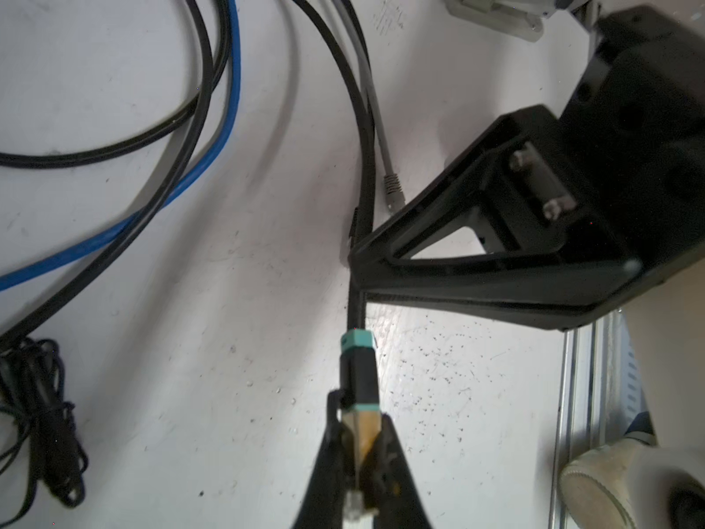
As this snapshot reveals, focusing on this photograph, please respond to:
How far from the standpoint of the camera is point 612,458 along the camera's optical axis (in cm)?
24.8

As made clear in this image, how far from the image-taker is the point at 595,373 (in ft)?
1.023

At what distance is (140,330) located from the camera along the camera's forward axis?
0.164 meters

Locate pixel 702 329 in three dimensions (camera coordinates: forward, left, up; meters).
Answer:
(0.086, -0.103, -0.018)

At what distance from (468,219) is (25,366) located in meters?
0.205

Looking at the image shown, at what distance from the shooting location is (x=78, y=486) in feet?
0.442

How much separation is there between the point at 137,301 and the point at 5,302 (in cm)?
5.2

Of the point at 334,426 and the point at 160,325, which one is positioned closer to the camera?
the point at 334,426

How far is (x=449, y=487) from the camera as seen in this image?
22.4 centimetres

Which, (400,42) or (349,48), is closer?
(349,48)

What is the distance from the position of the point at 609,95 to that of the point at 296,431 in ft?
0.678

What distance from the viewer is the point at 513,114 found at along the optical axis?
4.09 inches

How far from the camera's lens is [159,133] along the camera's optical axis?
17.7 centimetres

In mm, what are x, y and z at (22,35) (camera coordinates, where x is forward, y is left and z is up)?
(161, 179, 116)

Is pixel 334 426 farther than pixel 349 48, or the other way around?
pixel 349 48

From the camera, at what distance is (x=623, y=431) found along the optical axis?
31.4cm

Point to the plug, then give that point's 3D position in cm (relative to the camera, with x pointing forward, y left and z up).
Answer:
(360, 380), at (8.5, -0.2, -3.1)
